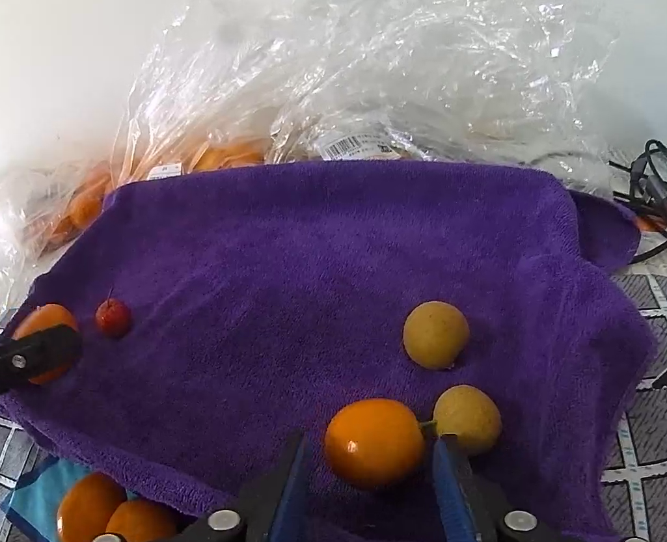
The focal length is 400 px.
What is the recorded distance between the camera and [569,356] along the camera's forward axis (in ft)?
0.377

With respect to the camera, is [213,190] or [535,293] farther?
[213,190]

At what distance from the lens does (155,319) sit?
0.730 ft

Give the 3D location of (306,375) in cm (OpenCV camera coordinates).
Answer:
(-1.2, 4.5, 17.0)

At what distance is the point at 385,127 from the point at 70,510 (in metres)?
0.283

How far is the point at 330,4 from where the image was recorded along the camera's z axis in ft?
0.967

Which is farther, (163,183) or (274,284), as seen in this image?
(163,183)

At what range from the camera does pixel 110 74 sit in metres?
0.379

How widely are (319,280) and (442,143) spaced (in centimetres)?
12.7

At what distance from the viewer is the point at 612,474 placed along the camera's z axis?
0.106 m

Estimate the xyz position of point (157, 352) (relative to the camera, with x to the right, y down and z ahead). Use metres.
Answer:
(-0.097, 0.041, 0.201)

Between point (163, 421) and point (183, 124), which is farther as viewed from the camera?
point (183, 124)

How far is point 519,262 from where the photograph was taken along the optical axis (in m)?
0.187

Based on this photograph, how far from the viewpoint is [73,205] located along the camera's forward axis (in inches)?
14.30

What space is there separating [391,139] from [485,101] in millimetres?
94

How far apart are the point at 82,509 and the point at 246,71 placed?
34.6cm

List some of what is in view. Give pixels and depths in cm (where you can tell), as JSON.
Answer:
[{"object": "plain white wall", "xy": [58, 4]}, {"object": "purple towel", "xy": [337, 263], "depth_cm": 22.4}]

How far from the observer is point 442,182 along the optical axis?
0.739 ft
